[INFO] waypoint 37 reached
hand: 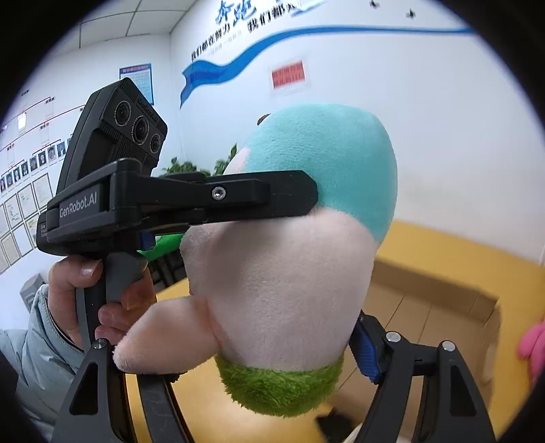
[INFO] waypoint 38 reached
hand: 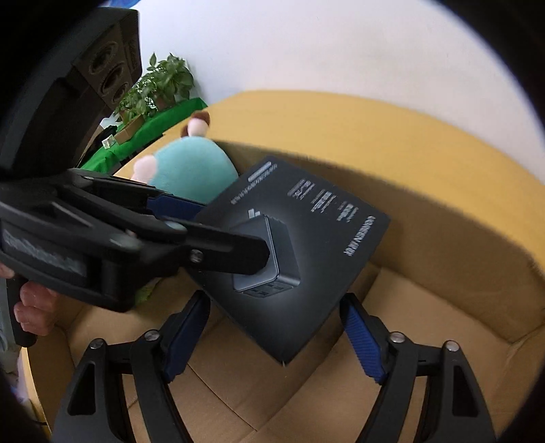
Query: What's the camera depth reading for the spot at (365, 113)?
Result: about 37.5 centimetres
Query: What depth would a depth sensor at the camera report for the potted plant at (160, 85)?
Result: about 72.1 centimetres
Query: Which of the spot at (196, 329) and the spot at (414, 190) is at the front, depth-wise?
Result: the spot at (196, 329)
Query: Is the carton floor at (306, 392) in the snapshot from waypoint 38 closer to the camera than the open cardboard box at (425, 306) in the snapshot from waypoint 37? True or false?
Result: true
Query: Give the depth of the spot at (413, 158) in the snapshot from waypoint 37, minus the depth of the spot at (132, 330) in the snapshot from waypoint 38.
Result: 56.5 centimetres
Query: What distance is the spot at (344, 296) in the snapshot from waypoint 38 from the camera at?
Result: about 11.0 centimetres
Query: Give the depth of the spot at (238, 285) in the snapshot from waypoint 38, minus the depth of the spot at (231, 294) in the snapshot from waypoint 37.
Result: 2.3 centimetres
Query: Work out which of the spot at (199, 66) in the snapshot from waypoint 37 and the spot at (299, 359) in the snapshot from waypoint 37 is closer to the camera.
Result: the spot at (299, 359) in the snapshot from waypoint 37
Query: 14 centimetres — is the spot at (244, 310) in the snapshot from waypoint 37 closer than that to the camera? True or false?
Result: true
